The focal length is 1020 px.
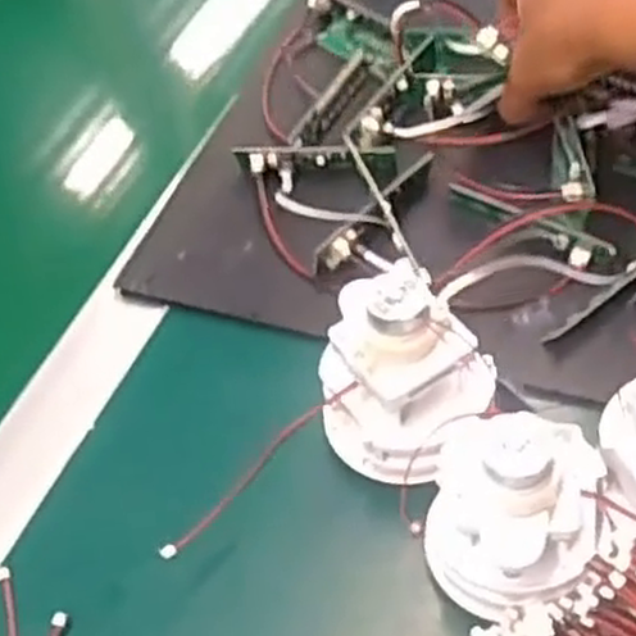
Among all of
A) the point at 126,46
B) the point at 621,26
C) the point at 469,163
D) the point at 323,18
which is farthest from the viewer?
the point at 126,46

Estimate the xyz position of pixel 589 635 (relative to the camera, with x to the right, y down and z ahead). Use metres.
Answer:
(0.095, 0.112, 0.347)

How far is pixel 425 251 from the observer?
50.9cm

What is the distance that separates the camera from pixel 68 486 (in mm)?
453

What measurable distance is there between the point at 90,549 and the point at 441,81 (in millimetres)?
296

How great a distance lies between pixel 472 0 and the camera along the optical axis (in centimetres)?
65.2

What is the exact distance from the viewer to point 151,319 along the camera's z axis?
1.642 ft

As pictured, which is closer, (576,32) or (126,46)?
(576,32)

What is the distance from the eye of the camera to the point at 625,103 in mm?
496

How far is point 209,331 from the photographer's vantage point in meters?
0.49

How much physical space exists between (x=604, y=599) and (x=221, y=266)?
0.829 feet

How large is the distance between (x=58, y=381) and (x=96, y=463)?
4.9 cm

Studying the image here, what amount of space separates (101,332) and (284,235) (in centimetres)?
10.1

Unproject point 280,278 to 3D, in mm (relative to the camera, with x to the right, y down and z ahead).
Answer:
(-18, -19, 501)

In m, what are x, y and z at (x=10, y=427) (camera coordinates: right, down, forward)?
(-0.138, 0.050, 0.471)

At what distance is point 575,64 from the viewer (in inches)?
17.24

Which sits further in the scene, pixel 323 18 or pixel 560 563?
pixel 323 18

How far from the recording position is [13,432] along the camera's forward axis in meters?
0.47

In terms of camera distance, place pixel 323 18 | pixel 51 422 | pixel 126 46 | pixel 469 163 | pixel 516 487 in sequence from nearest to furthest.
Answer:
1. pixel 516 487
2. pixel 51 422
3. pixel 469 163
4. pixel 323 18
5. pixel 126 46

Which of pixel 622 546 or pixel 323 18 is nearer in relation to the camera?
pixel 622 546

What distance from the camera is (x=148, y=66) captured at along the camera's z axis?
1355 millimetres

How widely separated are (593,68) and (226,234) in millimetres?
197
